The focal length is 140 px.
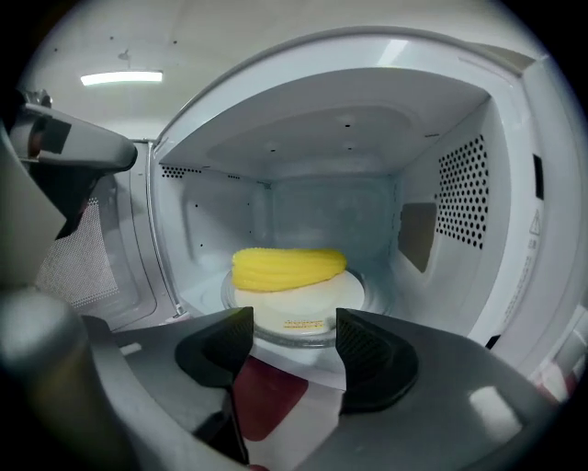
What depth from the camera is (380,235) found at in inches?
9.94

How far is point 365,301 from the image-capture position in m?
0.147

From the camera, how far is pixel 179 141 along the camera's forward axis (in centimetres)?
8.6

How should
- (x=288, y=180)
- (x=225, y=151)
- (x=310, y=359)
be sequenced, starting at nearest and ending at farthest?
(x=310, y=359)
(x=225, y=151)
(x=288, y=180)

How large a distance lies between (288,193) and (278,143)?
198mm

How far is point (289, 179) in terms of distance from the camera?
29.3 centimetres

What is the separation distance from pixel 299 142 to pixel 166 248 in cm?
19.9

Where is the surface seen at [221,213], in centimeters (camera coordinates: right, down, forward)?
(-12.6, -4.4, 22.3)

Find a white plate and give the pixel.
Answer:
(308, 296)

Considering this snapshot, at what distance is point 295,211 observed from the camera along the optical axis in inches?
12.71

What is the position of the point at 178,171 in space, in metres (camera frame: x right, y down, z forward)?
(-0.147, -0.086, 0.136)

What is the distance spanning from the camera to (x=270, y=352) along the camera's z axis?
10.3 centimetres

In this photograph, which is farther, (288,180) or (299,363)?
(288,180)

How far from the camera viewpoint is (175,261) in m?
0.150

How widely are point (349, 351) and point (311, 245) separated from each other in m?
0.266

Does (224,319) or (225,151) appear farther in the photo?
(225,151)

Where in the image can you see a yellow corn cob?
[288, 267]

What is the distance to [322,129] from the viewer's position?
0.310 feet

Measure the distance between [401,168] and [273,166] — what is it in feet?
0.651
